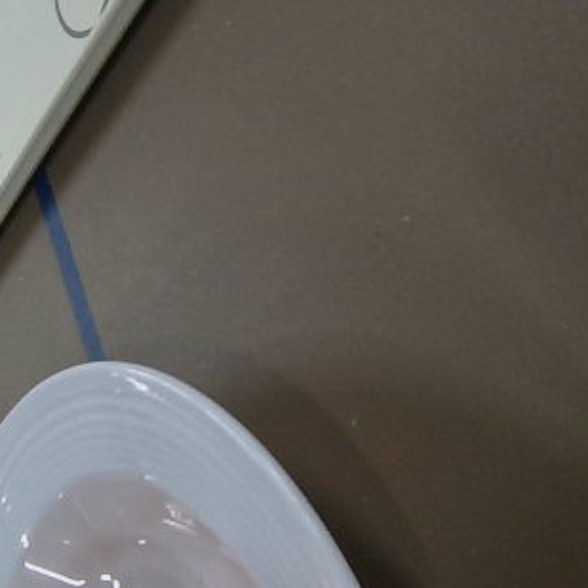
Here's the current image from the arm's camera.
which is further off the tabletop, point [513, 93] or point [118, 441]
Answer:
Point [118, 441] is higher.
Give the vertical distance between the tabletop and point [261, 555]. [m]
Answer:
Its height is 0.033 metres.
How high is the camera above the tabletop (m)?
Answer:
The camera is at 0.154 metres.
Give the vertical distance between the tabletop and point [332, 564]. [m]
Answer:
It's 0.037 metres up.
